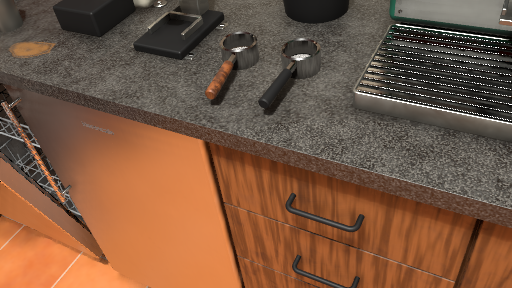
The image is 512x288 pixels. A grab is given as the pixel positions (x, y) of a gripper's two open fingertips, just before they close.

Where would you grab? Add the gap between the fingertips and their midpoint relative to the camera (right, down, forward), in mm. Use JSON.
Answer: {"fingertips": [[275, 73], [305, 83]], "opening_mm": 62, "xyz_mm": [59, -113, 796]}

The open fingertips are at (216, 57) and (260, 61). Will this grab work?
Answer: Yes

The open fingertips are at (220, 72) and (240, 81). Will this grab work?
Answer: Yes

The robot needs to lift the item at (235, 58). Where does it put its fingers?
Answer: [[214, 59], [256, 65]]

